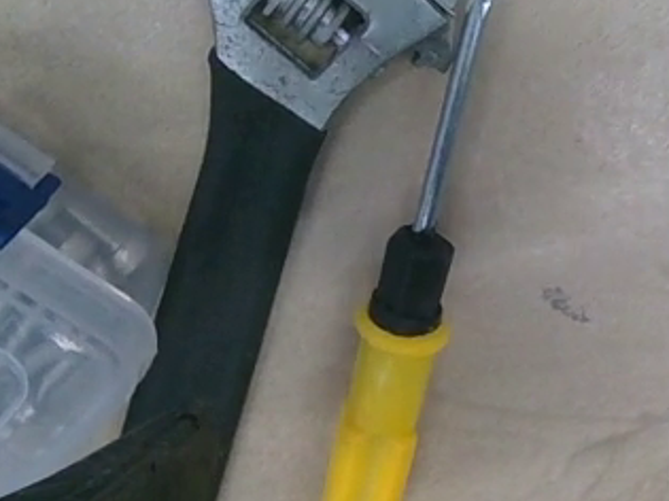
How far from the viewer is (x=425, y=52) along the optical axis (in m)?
0.16

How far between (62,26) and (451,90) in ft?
0.23

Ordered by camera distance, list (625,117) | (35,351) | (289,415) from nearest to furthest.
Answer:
1. (35,351)
2. (625,117)
3. (289,415)

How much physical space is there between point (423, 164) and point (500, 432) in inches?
2.67

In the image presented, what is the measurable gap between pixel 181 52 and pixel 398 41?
41 millimetres

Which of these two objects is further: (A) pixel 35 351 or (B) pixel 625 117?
(B) pixel 625 117

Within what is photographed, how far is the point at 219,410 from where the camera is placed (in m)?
0.20

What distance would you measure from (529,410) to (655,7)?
9.2 cm

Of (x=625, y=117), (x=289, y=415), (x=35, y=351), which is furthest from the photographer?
(x=289, y=415)

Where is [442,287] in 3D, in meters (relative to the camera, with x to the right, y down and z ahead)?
(0.022, 0.007, 0.178)

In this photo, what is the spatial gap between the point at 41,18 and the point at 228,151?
3.9cm

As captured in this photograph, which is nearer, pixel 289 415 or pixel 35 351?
pixel 35 351

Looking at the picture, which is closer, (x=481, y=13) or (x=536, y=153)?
(x=481, y=13)

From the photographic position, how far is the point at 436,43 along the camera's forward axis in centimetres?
15.8

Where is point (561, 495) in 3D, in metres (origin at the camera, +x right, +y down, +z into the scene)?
(0.055, 0.059, 0.213)

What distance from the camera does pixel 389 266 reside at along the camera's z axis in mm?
175

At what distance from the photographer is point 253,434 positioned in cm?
21.0

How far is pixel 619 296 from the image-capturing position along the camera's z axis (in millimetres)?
187

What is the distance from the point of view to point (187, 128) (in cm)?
17.8

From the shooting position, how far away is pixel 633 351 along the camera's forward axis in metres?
0.19

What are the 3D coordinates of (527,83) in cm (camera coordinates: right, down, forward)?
(3.6, -3.1, 16.9)

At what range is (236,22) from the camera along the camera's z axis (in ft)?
0.52
